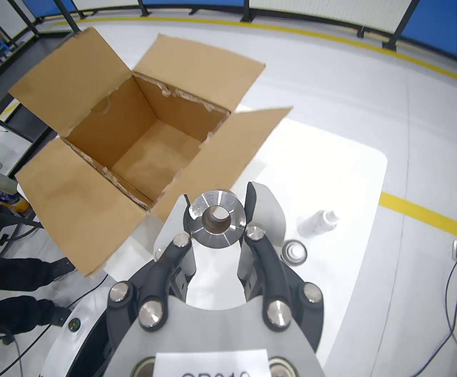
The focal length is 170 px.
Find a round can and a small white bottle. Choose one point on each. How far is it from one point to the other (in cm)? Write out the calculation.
Round can: at (294, 251), depth ≈ 26.7 cm
Small white bottle: at (318, 223), depth ≈ 29.2 cm
Difference across the image ≈ 6.3 cm
Depth difference = 29.2 - 26.7 = 2.5 cm
Straight-line distance = √(difference across the image² + depth difference²) = √(6.3² + 2.5²) = 6.8 cm
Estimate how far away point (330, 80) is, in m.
1.39
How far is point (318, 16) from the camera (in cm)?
161.5
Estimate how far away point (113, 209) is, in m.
0.27
